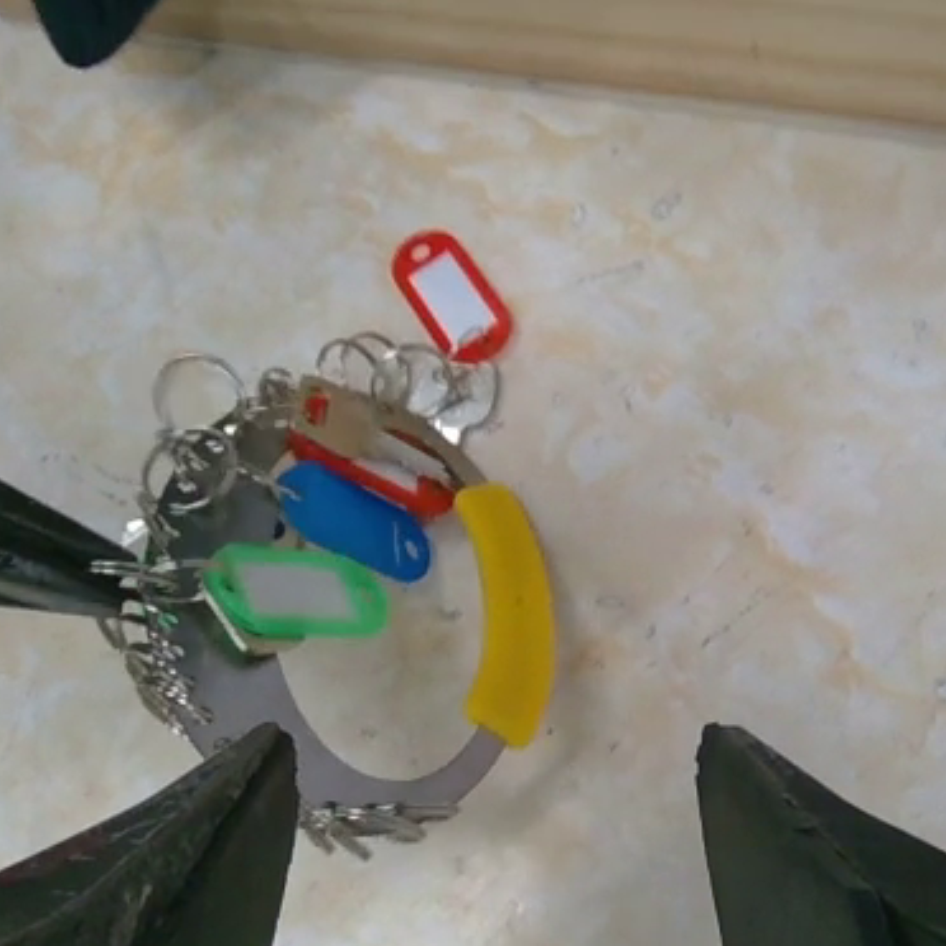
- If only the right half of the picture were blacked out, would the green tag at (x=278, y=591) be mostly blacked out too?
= no
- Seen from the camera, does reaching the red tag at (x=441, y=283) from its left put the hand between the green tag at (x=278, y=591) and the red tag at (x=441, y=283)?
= yes
